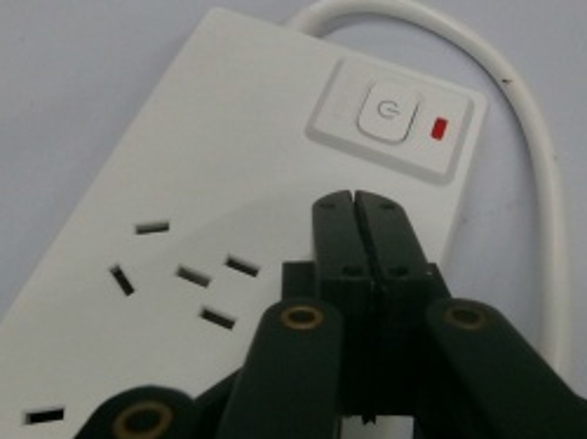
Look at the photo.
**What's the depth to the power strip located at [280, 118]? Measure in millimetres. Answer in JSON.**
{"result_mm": 132}

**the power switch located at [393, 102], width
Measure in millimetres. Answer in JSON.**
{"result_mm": 13}

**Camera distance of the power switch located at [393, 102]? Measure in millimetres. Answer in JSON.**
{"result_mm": 133}

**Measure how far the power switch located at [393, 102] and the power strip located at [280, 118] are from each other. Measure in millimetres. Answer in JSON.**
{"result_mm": 30}

